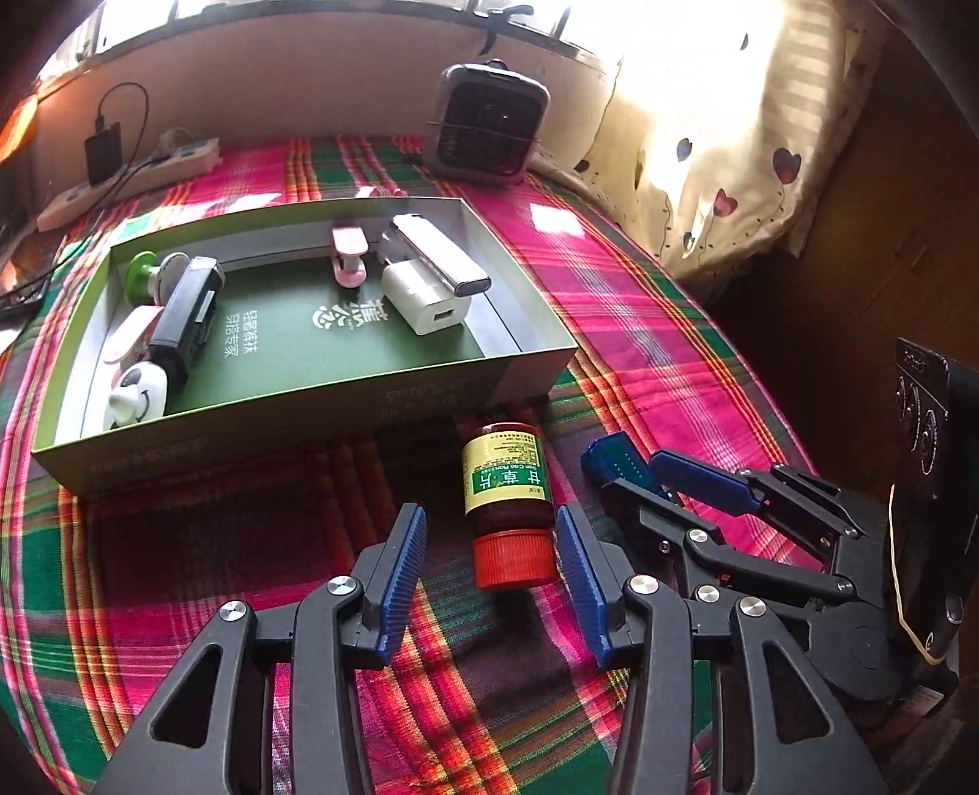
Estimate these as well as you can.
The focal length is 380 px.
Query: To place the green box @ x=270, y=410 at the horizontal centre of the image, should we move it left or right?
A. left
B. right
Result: B. right
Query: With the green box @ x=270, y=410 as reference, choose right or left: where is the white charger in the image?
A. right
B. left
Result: A. right
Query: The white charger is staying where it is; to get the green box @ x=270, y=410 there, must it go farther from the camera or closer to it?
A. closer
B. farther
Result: B. farther
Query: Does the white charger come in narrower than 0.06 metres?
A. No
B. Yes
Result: B. Yes
